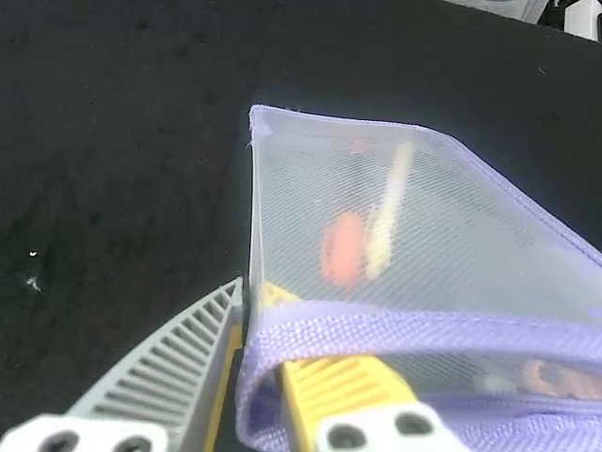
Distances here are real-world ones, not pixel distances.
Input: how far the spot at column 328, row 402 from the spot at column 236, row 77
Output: 26.0 cm
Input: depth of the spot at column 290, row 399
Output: 8.8 cm
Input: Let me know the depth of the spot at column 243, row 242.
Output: 26.6 cm
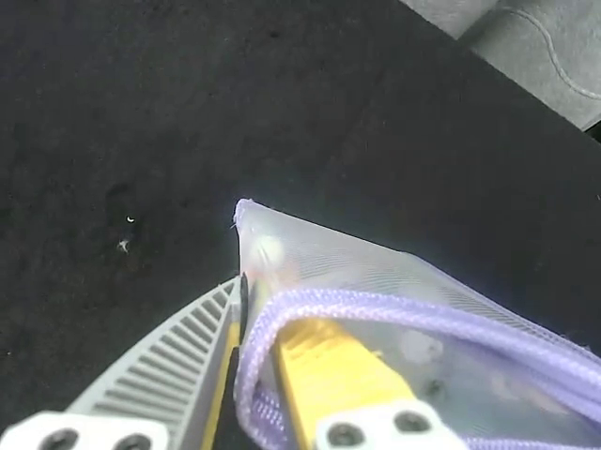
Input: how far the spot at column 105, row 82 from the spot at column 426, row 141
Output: 20.3 cm
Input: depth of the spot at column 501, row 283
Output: 28.5 cm
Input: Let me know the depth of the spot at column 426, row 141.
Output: 28.0 cm
